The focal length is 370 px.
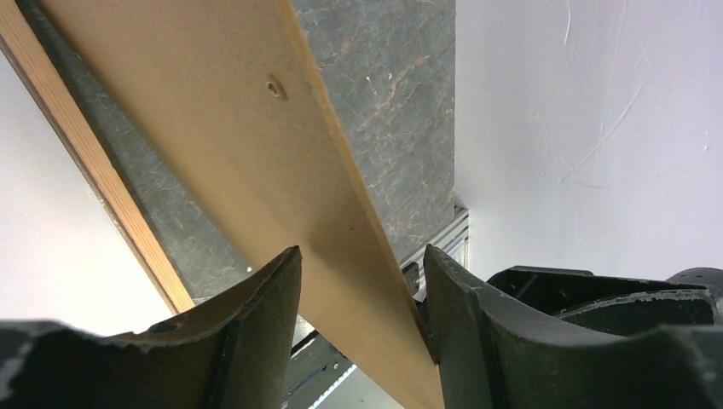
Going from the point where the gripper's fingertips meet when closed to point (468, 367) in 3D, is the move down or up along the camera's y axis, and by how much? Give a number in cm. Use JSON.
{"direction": "down", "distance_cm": 1.7}

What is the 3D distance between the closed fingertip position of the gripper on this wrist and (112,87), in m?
0.222

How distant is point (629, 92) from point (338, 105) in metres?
0.434

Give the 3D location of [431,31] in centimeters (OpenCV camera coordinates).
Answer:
(10.0, -27.4, 57.4)

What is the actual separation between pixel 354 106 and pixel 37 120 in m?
0.322

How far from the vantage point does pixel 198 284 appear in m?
0.380

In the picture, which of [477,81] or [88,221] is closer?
[88,221]

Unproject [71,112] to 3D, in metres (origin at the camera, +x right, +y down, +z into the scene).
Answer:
(-0.195, -0.062, 0.241)

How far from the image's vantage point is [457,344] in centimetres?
8.6

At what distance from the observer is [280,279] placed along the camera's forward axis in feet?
0.350

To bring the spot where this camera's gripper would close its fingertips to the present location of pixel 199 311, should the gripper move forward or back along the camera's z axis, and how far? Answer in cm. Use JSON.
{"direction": "back", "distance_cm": 6.8}

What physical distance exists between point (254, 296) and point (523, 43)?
658 millimetres

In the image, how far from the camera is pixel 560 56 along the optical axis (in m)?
0.580

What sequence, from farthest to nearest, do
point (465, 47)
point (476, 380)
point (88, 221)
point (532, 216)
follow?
point (532, 216) → point (465, 47) → point (88, 221) → point (476, 380)

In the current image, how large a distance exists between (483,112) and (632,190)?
0.919ft

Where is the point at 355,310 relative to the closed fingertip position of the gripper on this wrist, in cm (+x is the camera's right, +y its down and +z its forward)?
(-0.4, 3.6, 4.1)

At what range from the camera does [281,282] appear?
10.2cm

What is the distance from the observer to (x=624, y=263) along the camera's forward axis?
650 millimetres

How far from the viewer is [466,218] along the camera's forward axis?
833mm

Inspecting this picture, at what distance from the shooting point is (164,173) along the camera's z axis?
33.1 cm

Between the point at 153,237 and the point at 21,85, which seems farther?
the point at 153,237

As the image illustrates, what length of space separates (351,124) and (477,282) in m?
0.413

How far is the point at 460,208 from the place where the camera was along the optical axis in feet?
2.688

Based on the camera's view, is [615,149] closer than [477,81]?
Yes

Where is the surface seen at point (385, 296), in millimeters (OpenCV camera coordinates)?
(7, 34, 140)

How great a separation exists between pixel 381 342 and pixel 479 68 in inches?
23.91

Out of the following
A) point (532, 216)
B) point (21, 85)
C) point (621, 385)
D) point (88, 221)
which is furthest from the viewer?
point (532, 216)
